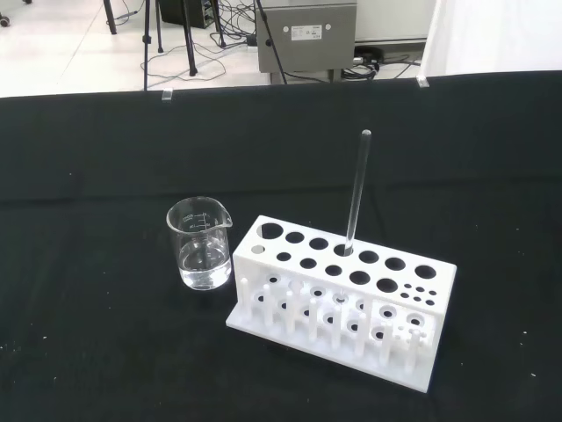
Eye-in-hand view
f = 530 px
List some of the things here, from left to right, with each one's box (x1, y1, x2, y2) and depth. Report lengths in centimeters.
black tripod: [142, 0, 226, 91], 206.6 cm
glass beaker: [167, 197, 232, 290], 67.1 cm
white test tube rack: [227, 216, 457, 392], 54.6 cm
gray metal box: [256, 0, 357, 73], 241.5 cm
glass stirring rod: [343, 130, 371, 257], 47.1 cm
white cloth: [421, 0, 562, 76], 140.3 cm

